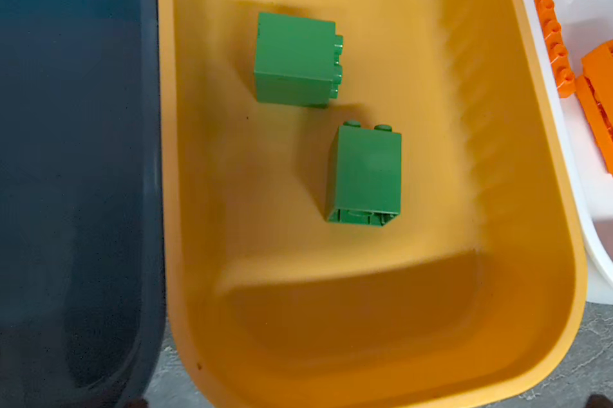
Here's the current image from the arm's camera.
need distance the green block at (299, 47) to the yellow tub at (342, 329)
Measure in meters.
0.131 metres
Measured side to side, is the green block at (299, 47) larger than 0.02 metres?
Yes
